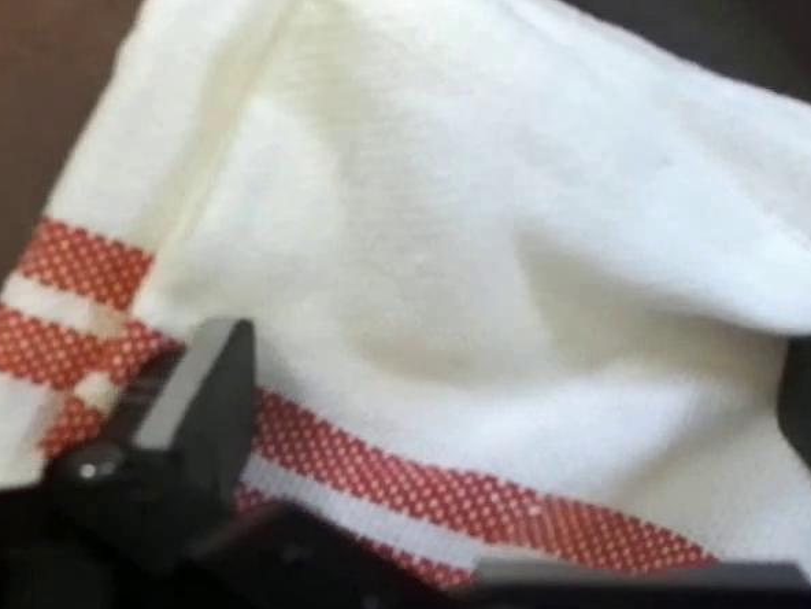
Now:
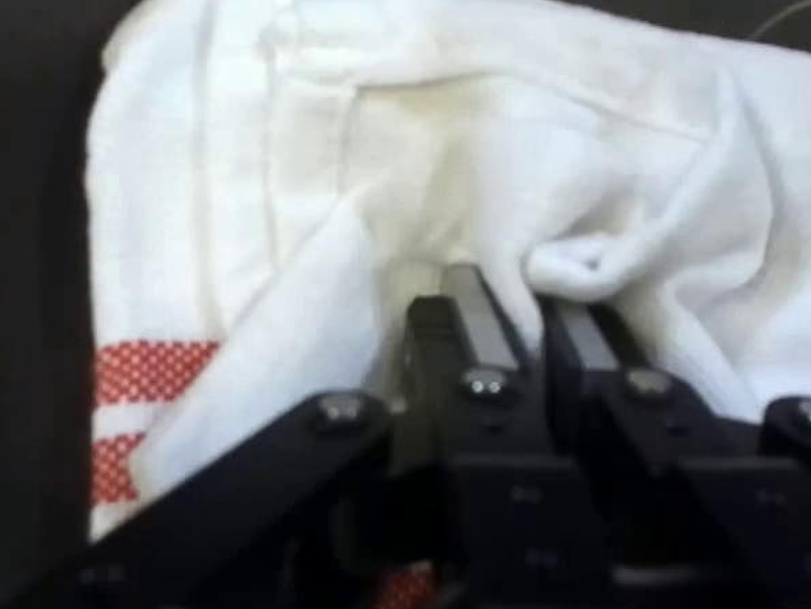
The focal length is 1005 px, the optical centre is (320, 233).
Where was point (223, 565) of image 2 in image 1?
on the gripper
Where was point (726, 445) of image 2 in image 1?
on the gripper
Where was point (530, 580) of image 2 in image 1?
on the gripper
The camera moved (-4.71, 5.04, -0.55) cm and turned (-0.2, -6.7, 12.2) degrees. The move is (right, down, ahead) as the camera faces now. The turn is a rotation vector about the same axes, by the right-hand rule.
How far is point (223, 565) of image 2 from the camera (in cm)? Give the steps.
In image 1: it moves with the camera, so can't triangulate
Depth by eye ≈ 9.3 cm
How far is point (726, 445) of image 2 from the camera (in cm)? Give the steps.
In image 1: it moves with the camera, so can't triangulate
Depth by eye ≈ 11.0 cm
